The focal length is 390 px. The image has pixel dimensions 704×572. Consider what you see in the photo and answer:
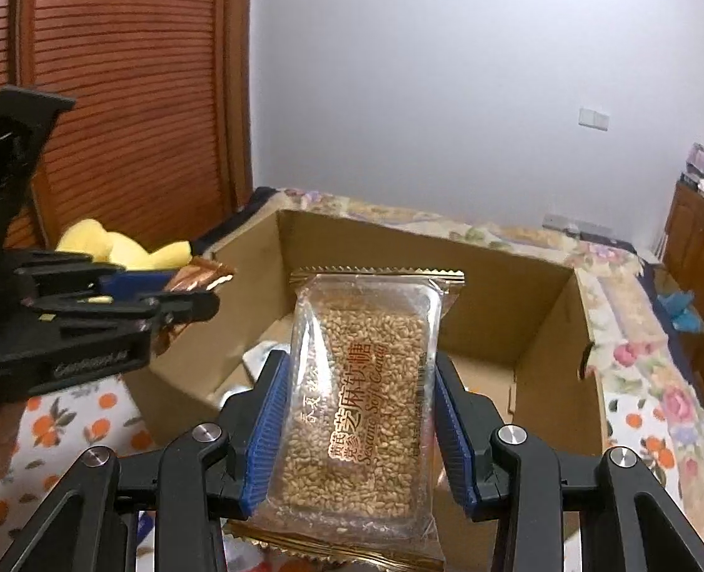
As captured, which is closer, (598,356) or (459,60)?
(598,356)

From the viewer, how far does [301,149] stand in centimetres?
216.4

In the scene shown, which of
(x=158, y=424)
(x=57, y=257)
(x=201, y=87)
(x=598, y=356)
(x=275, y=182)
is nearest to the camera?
(x=57, y=257)

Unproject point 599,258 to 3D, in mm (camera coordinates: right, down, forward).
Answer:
(852, -82, 1130)

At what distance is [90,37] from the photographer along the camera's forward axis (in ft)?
1.924

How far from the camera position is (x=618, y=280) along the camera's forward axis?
1022 millimetres

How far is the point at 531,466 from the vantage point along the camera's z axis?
65mm

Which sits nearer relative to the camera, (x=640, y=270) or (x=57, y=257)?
(x=57, y=257)

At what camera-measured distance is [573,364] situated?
23.5 centimetres

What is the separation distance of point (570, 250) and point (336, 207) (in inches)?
33.41

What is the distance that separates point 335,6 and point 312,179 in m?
1.036

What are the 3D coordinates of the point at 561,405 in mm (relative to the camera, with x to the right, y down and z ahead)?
(142, 84, 228)

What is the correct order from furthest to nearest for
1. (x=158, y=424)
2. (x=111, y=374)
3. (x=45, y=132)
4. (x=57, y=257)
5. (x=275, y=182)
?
(x=275, y=182)
(x=158, y=424)
(x=57, y=257)
(x=111, y=374)
(x=45, y=132)

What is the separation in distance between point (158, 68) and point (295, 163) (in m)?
1.421

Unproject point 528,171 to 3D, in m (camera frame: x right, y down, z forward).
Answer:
(0.922, -0.588, 1.801)

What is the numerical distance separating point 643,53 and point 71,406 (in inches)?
91.56

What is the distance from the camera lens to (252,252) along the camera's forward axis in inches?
14.20

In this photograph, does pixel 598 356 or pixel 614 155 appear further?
pixel 614 155

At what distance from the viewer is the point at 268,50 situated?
189.2 centimetres

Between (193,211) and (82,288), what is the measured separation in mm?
1057

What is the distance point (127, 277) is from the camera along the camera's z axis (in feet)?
0.622

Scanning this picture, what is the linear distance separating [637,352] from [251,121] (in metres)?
2.268

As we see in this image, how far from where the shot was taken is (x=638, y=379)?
0.670 meters
